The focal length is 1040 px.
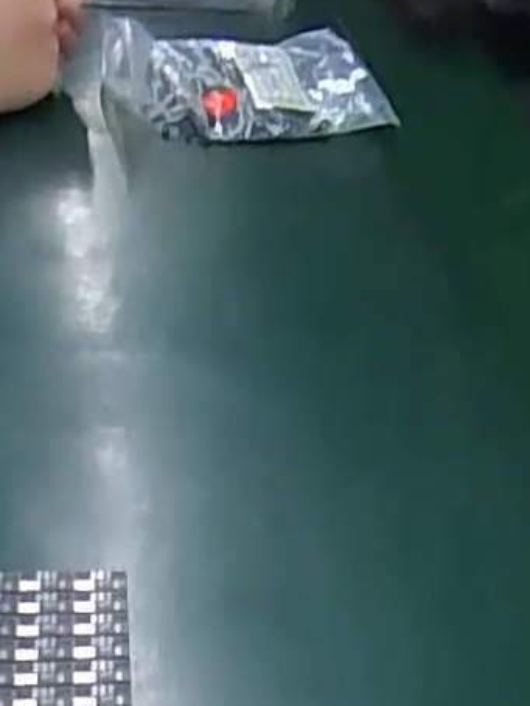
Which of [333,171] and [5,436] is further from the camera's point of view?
[333,171]

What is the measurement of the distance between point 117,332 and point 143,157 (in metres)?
0.20

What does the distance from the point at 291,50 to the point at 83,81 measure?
172 mm

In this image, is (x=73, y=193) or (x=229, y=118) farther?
(x=229, y=118)

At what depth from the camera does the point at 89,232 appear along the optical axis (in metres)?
0.57

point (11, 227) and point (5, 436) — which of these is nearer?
point (5, 436)

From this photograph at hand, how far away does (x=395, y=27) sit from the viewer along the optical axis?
34.58 inches

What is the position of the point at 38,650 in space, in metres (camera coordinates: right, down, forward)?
(-0.079, 0.103, 0.348)

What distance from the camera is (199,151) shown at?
665mm

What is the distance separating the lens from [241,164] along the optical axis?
68.1 centimetres

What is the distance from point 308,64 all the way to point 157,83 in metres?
0.12

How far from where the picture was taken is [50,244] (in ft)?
1.74

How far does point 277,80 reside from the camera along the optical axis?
28.05 inches

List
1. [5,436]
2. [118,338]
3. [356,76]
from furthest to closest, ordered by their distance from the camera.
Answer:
1. [356,76]
2. [118,338]
3. [5,436]

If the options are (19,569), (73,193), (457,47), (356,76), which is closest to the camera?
(19,569)

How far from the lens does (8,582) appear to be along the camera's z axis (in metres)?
0.37

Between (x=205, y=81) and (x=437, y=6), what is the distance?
0.29 meters

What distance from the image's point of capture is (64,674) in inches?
13.51

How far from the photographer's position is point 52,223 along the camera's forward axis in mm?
564

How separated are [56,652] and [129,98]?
407 millimetres

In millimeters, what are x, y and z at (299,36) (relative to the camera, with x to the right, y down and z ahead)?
(24, -229, 779)

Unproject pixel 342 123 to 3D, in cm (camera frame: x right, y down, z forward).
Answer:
(4.9, -14.6, 68.4)

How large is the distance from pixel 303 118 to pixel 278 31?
0.15 meters
